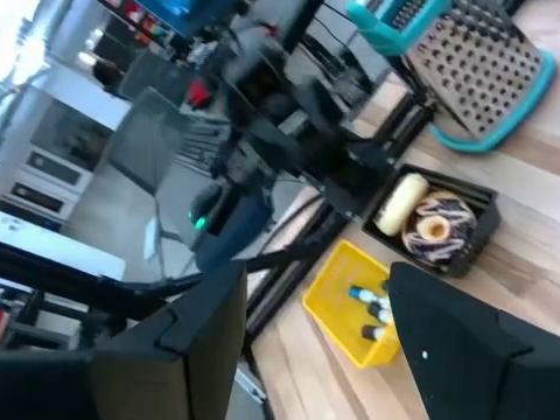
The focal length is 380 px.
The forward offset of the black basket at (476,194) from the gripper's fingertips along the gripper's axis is 31 centimetres.
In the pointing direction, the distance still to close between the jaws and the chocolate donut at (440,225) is 31 centimetres.
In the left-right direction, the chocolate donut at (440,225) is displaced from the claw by 17 centimetres to the right.
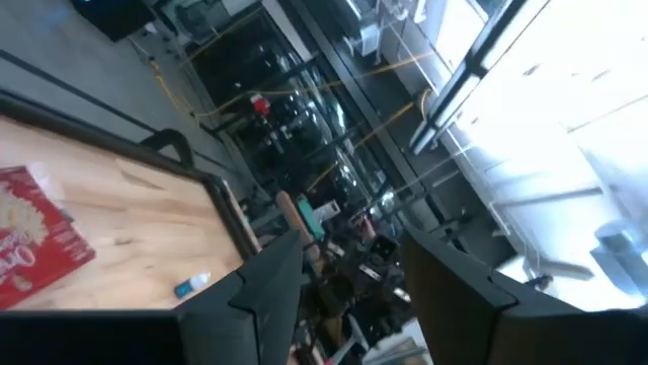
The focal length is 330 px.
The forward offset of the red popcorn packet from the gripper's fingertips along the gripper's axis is 14 centimetres.
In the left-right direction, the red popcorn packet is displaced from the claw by 25 centimetres to the left.
